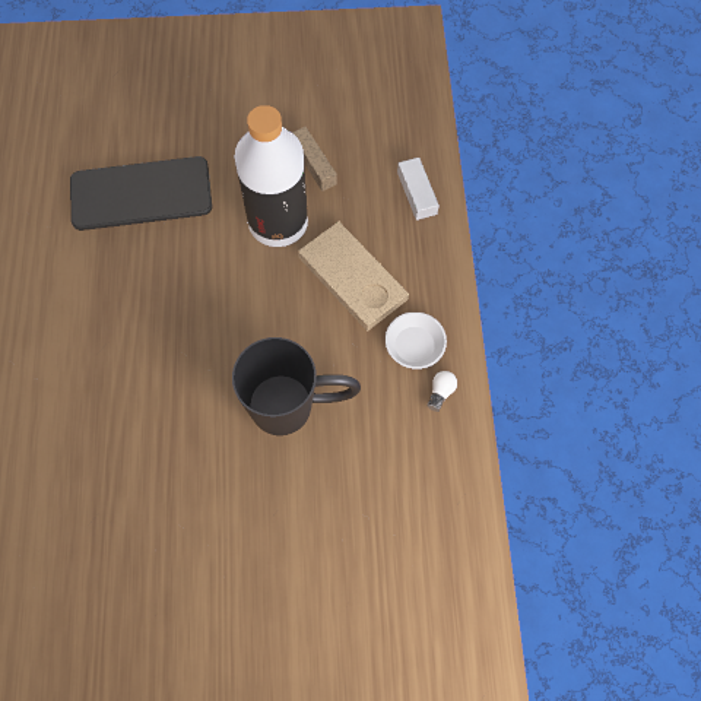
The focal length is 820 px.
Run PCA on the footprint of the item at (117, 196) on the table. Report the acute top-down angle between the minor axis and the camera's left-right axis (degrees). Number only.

80

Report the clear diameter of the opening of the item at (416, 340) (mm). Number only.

57

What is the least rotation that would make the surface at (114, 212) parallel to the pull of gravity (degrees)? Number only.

90

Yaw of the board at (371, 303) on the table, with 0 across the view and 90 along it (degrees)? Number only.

50

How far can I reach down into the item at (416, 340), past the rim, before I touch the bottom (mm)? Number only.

13

